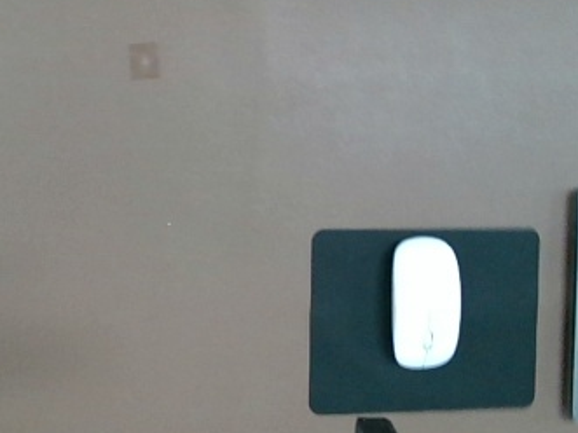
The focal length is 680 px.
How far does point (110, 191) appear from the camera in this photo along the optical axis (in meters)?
0.546

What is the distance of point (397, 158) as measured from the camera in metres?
0.599

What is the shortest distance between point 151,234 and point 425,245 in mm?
234

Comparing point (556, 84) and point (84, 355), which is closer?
point (84, 355)

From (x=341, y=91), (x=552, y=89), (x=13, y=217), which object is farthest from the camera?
(x=552, y=89)

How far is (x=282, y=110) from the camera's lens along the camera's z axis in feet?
1.876

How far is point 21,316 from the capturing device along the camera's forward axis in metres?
0.541

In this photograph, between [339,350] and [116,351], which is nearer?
[116,351]

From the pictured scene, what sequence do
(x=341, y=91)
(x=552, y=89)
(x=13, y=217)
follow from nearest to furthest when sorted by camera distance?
(x=13, y=217)
(x=341, y=91)
(x=552, y=89)

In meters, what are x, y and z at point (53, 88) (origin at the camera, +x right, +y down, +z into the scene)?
(-0.192, -0.104, 0.527)

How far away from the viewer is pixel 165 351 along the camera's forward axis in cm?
57.0

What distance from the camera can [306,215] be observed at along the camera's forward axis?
1.923 feet

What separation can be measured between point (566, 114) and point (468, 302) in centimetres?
18.8

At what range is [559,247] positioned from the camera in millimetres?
641

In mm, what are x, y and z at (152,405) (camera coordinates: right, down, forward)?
(-116, 160, 573)

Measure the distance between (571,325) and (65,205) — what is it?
0.461 m

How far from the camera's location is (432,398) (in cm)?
62.8

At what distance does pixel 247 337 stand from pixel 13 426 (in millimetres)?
209

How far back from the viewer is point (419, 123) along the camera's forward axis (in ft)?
1.969

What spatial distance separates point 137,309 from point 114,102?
174 millimetres

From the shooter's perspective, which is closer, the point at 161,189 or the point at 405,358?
the point at 161,189

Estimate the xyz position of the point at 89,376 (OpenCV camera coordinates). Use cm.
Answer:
(-16.7, 13.4, 55.8)

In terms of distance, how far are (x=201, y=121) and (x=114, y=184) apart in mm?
89
